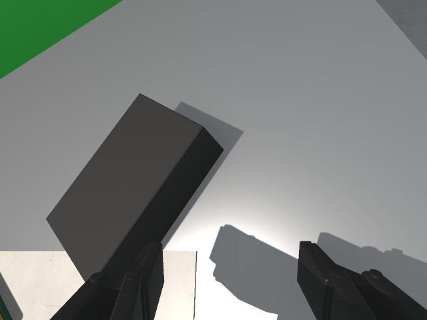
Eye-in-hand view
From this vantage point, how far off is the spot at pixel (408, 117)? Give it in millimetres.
150mm

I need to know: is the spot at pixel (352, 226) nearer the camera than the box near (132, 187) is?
yes

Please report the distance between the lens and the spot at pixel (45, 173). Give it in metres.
0.280m

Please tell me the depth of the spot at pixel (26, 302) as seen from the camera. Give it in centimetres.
21.7cm

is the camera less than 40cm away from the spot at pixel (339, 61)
yes

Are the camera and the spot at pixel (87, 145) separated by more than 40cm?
no

